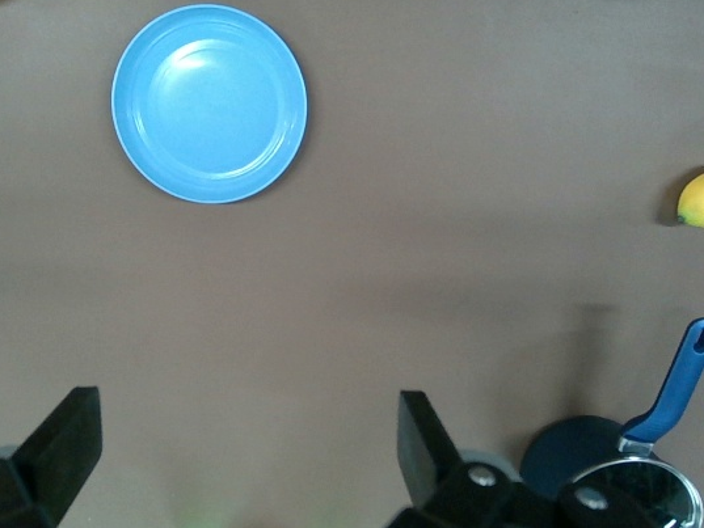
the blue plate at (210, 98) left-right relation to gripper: Left
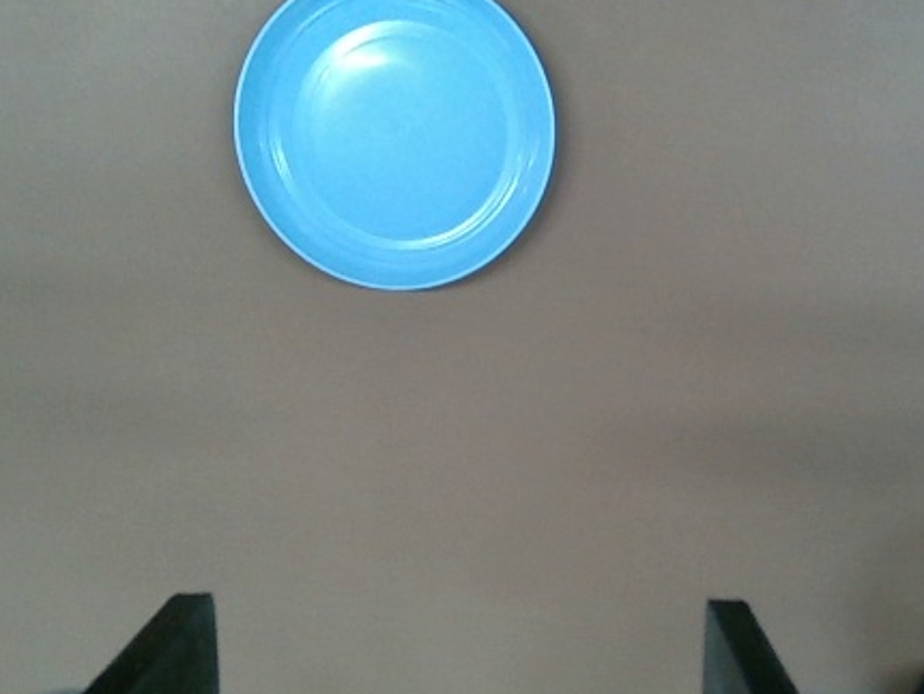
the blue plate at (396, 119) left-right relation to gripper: Left
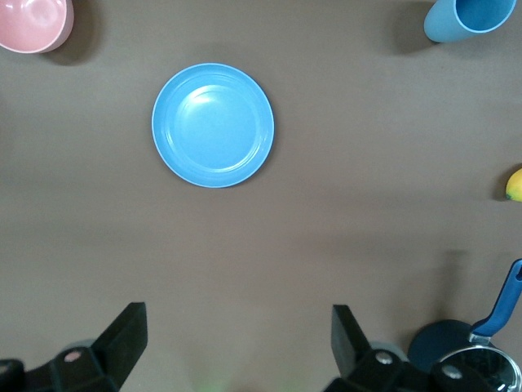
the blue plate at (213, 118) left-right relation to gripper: Left
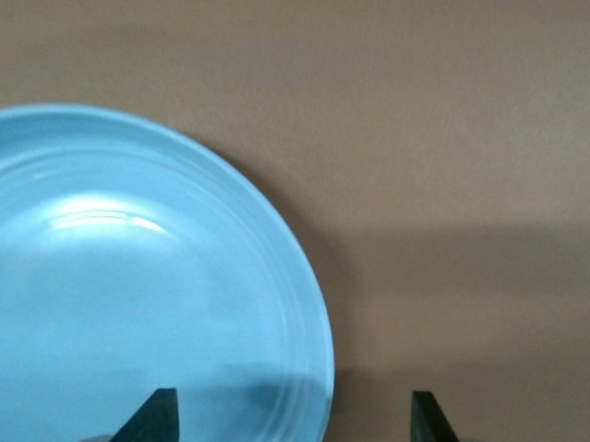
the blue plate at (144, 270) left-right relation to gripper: Left
